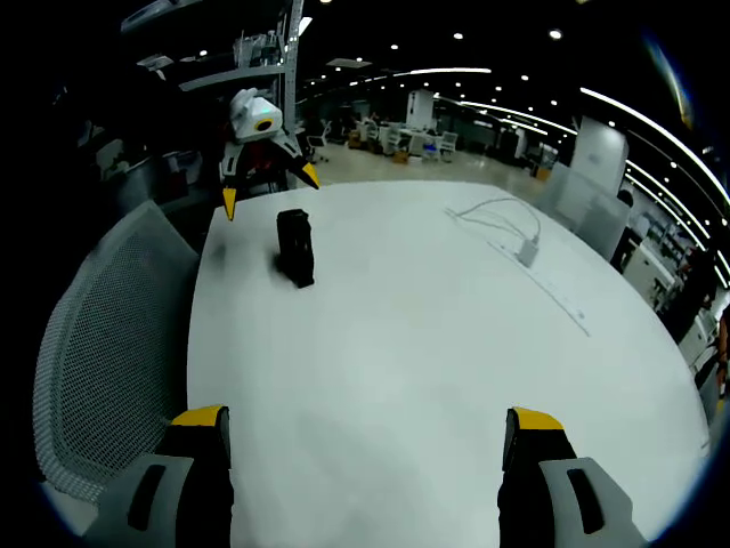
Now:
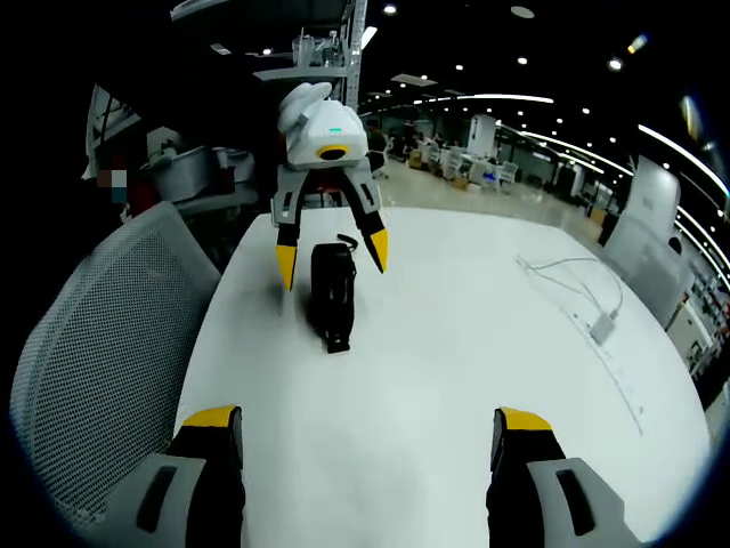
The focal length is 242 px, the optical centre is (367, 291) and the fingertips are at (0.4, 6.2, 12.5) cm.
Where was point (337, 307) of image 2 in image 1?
[300, 255]
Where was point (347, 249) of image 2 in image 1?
[302, 213]
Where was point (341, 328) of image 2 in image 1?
[305, 271]
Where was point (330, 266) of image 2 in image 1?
[291, 225]
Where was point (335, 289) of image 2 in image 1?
[298, 238]
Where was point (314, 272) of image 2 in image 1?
[280, 233]
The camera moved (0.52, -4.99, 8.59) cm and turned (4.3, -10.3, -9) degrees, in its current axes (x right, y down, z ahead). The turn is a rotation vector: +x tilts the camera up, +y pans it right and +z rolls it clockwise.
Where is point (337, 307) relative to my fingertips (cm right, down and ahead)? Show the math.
Same point in image 1: (300, 255)
Lens distortion: small
Corrected for the turn = (300, 255) rotated by (-4.3, 10.3, 9) degrees = (350, 268)
Shift in y = 268 - 307 = -39 px
Pixels from centre = 268 - 291 = -23 px
Depth = (focal length * move down - pixels from centre * move ahead) / shift = (242 * (-4.99) - (-23) * 8.59) / (-39) = (-1207.58 - (-197.57)) / (-39) = -1010.01 / (-39) = 25.9 cm
Right of the camera = (x - centre x) * depth / focal length = (337 - 367) * 25.9 / 242 = -3.2 cm
Down from the camera = (y - centre y) * depth / focal length = (307 - 291) * 25.9 / 242 = 1.7 cm
Offset = (right, down, depth) - fingertips = (-3.2, 1.7, 25.9) - (0.4, 6.2, 12.5) = (-3.6, -4.5, 13.4) cm
If I closed now, would that point be between the fingertips? no
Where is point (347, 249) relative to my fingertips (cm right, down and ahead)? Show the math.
Same point in image 1: (302, 213)
Lens distortion: too large to triangulate
Depth by eye: about 25.7 cm
Right of the camera: about -2.2 cm
Down from the camera: about -4.6 cm
Offset = (right, down, depth) - fingertips = (-2.2, -4.6, 25.7) - (0.4, 6.2, 12.5) = (-2.6, -10.8, 13.2) cm
If I closed now, would that point be between the fingertips? no
